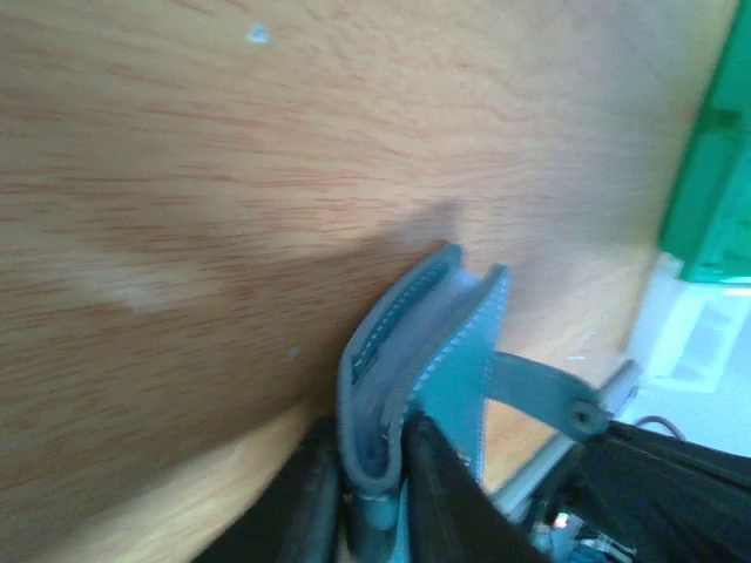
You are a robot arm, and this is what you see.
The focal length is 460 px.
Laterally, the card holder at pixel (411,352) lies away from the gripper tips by 8 mm right.
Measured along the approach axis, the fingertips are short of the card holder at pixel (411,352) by 18 mm.
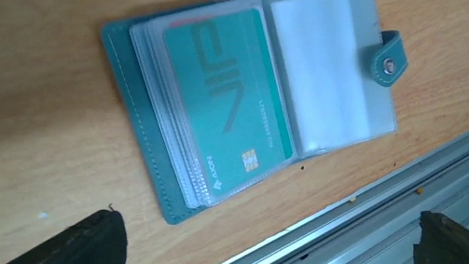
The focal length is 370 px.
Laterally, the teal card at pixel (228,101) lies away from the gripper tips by 22 mm left.
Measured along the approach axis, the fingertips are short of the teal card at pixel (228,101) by 94 mm.
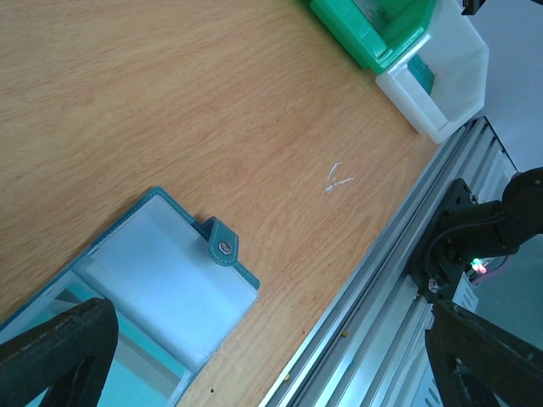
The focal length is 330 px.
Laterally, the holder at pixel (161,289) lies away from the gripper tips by 67 mm left.
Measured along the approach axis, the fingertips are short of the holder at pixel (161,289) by 84 mm.
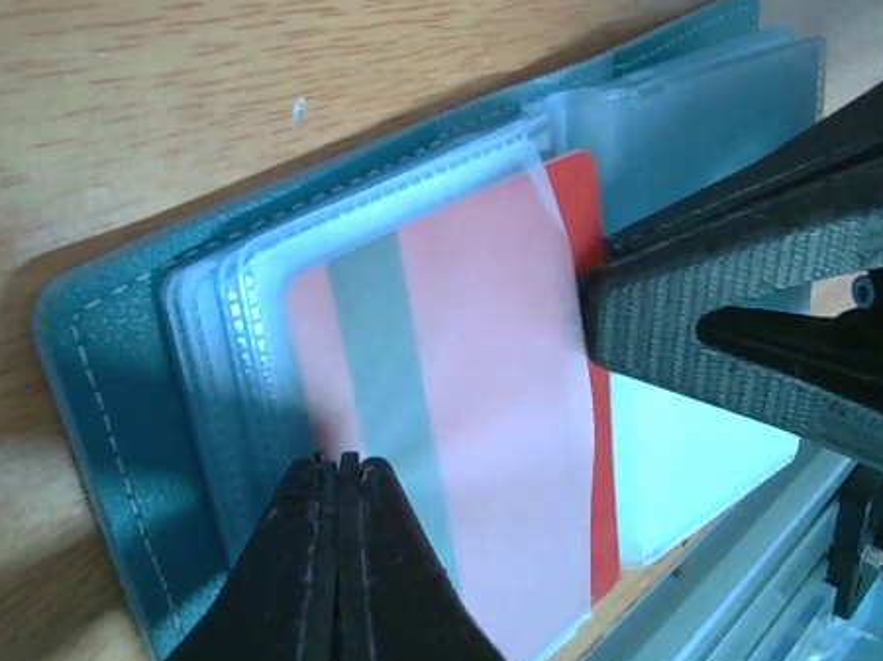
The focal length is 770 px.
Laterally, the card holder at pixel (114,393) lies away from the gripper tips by 24 mm left.
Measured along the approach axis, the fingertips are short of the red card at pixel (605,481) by 31 mm.
